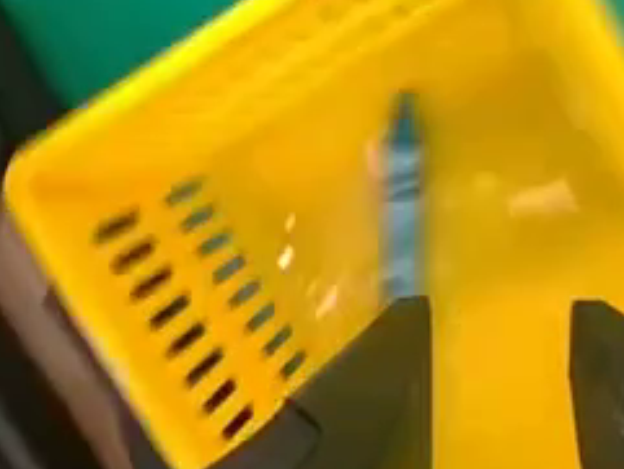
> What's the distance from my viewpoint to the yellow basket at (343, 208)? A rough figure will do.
21 cm.
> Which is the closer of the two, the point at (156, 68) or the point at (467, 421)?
The point at (156, 68).
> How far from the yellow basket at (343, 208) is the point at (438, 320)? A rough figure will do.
4 cm.
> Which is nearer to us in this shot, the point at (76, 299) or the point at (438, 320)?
The point at (76, 299).
